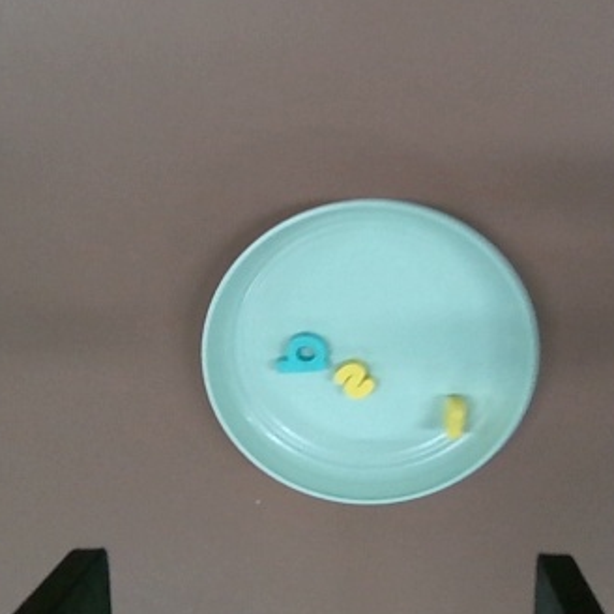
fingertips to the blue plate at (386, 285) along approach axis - 27.7 cm
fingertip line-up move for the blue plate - right 1.9 cm, up 4.0 cm
